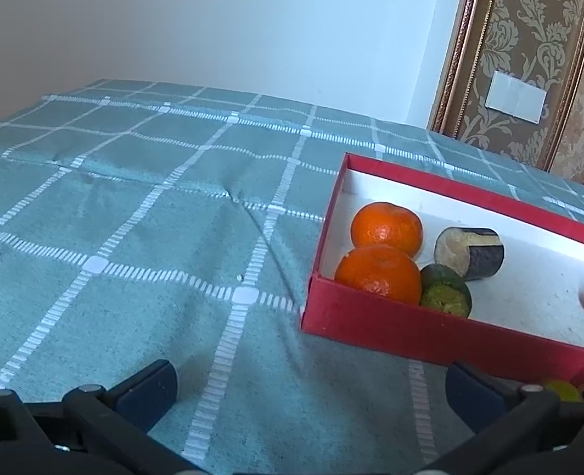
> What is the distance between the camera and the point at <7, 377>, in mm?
133 mm
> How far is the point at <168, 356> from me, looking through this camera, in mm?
165 mm
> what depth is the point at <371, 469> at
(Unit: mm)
131 mm
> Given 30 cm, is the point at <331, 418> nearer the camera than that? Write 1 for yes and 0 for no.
1
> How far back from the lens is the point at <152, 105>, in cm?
48.7 cm
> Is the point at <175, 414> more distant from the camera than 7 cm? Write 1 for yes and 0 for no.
1
